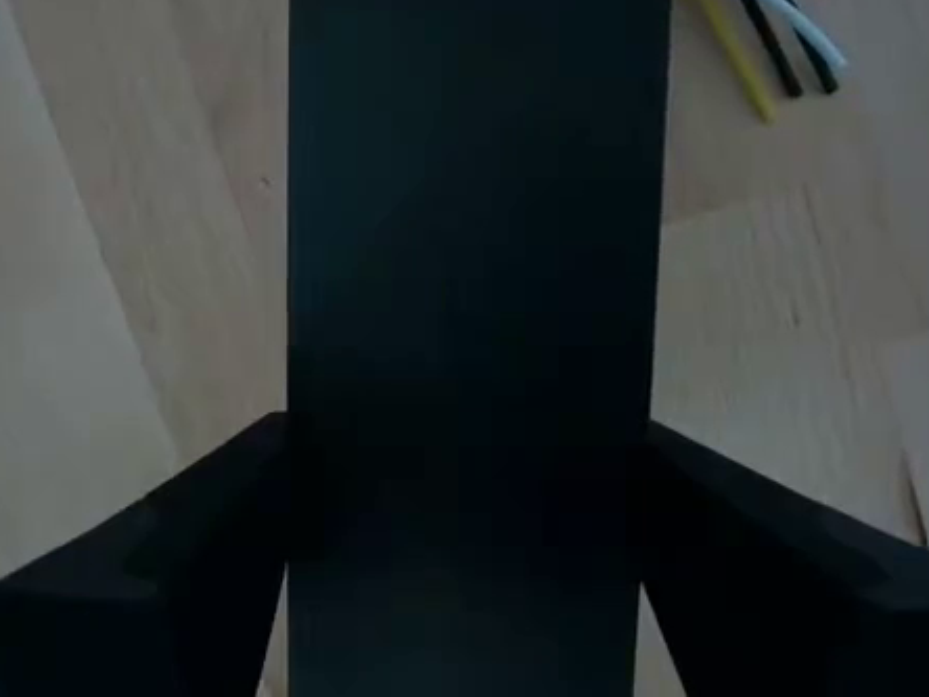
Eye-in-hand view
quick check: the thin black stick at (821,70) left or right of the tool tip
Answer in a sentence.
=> The thin black stick at (821,70) lies to the gripper's right.
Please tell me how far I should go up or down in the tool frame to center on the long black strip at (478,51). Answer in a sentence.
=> In the gripper's own frame, the long black strip at (478,51)'s up/down displacement from the approach line is 58 mm up.
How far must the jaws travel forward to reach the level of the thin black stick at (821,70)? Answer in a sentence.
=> In the pointing direction, the distance still to close between the jaws and the thin black stick at (821,70) is 58 mm.
